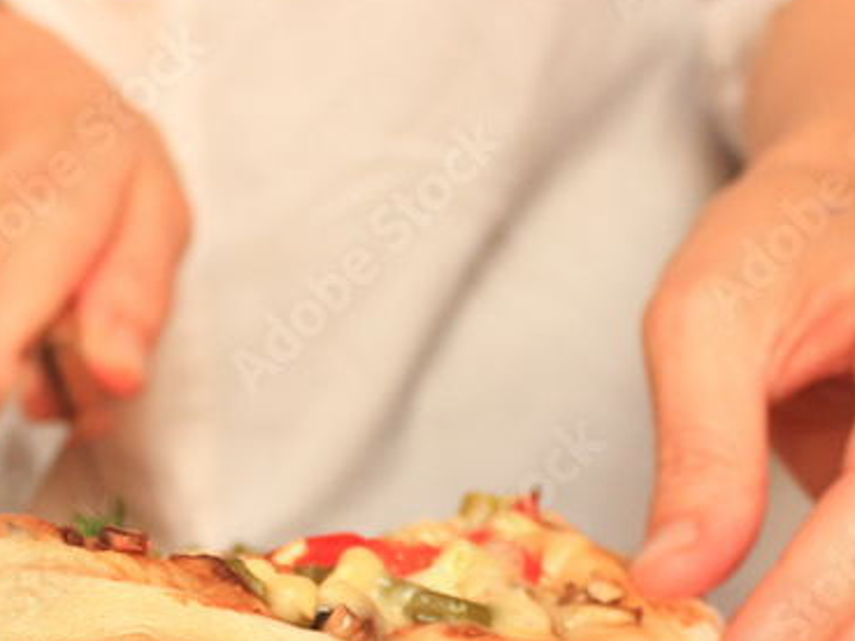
Between the sliced tomato at pixel (375, 544) and the knife at pixel (15, 449), which is further from where the shot was taken? Reply in plain English.
The knife, by depth.

Tell me the distance between the knife at pixel (15, 449) and the sliced tomato at pixel (375, 544). Reply in plain English.
Best guess: 15.2 cm.

